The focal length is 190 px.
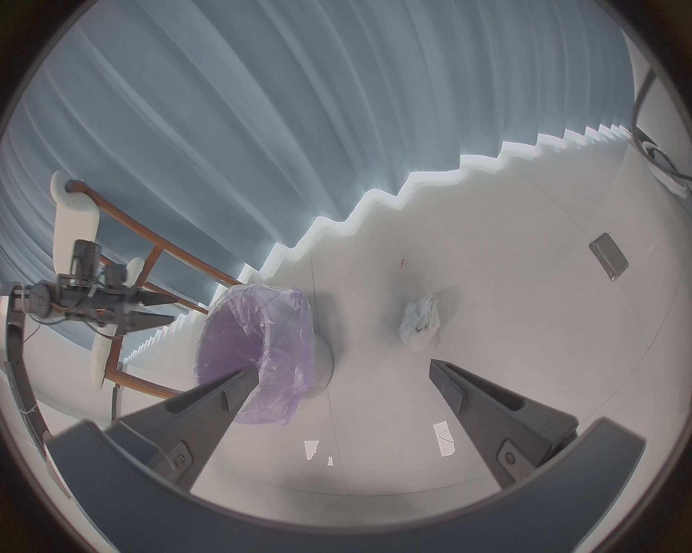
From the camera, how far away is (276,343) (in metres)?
0.23

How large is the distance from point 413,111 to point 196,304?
1154mm

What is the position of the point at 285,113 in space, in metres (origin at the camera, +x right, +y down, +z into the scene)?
(-0.136, -0.371, 0.329)

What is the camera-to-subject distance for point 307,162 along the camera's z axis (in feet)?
1.40

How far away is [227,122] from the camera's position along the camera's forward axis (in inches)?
13.48

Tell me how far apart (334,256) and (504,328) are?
0.51m

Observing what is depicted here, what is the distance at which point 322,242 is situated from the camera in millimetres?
674

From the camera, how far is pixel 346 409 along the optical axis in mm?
361

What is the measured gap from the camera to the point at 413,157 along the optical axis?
0.53m

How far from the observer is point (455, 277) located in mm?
405

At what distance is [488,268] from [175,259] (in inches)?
42.95

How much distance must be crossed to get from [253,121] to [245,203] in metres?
0.23

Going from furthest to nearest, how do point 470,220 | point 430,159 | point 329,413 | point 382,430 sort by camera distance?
point 430,159
point 470,220
point 329,413
point 382,430

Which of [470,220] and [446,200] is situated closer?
[470,220]

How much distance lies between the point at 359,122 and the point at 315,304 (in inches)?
20.80

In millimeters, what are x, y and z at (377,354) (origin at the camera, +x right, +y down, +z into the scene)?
(73, 176, 398)

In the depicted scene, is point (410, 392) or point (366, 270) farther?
point (366, 270)

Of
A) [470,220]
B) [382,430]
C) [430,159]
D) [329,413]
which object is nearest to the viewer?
[382,430]

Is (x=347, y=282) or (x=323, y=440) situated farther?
(x=347, y=282)

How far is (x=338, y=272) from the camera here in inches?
22.39

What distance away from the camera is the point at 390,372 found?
14.39 inches

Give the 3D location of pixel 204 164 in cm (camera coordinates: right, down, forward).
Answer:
(-34.9, -27.8, 35.0)

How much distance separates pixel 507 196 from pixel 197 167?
3.114ft
